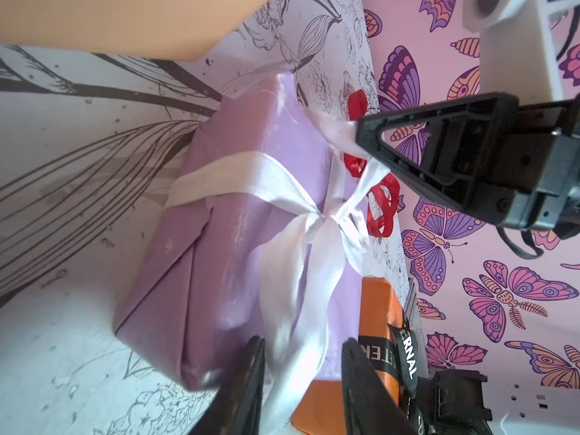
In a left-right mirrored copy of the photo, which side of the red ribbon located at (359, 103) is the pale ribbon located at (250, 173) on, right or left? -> right
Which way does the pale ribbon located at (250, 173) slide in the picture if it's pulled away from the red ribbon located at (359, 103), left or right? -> left
